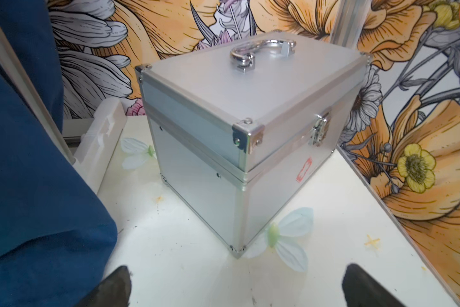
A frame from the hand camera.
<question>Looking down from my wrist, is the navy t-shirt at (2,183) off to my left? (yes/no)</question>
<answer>Yes</answer>
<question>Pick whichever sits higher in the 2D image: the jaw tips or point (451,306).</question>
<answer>The jaw tips</answer>
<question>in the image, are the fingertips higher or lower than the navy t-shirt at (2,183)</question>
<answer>Lower</answer>
